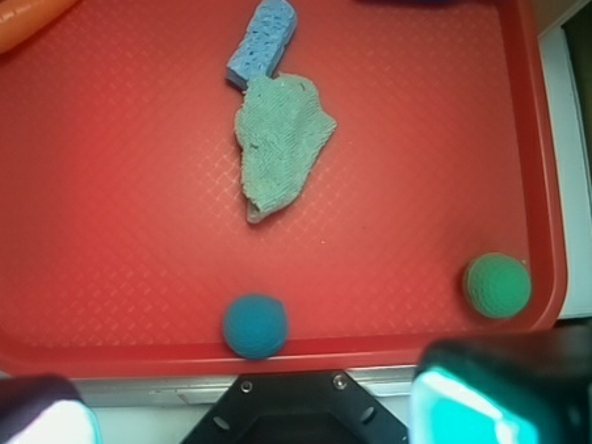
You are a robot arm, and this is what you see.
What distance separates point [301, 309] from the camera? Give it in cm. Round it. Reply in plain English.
Depth: 29 centimeters.
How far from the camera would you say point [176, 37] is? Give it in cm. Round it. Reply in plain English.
Close to 31 centimeters.
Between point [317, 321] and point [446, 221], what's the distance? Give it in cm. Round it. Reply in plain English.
Approximately 12 centimeters.
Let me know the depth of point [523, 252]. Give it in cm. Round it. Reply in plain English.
I'd say 32 centimeters.
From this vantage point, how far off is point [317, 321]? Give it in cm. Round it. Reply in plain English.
29 centimeters from the camera.
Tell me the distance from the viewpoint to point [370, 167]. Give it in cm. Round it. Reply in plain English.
31 centimeters or so.
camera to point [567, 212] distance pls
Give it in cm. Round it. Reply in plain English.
Looks like 33 centimeters.
